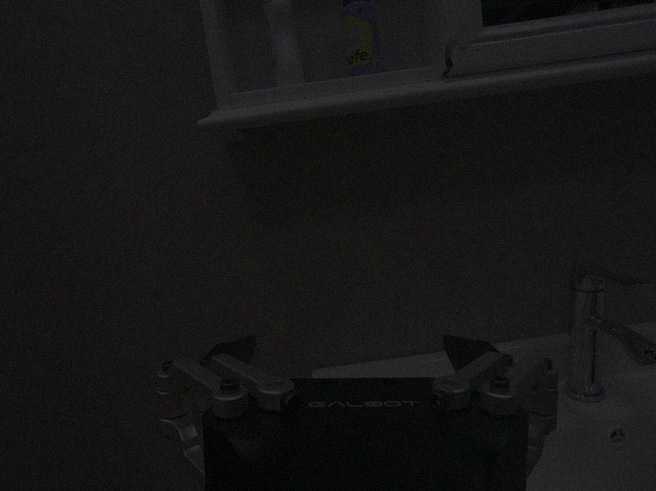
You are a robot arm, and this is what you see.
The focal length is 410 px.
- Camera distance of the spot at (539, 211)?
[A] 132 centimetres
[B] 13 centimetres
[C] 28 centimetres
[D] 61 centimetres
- D
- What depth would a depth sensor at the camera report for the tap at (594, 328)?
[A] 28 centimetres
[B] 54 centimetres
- B
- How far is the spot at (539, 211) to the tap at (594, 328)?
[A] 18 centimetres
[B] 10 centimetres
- A
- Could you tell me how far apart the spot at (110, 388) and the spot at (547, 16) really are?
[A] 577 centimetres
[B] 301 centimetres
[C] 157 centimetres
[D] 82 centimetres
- D
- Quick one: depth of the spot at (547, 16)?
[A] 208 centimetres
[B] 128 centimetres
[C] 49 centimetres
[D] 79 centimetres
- C
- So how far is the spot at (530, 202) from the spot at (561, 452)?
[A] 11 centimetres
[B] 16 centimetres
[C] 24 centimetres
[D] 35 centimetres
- D
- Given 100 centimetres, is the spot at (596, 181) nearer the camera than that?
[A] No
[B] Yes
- B
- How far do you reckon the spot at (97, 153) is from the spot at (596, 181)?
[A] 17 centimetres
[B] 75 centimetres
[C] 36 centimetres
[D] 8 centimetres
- B
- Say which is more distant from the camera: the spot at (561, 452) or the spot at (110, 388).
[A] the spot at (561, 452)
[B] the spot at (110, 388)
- B
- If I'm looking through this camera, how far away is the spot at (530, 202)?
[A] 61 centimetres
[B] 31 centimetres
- A
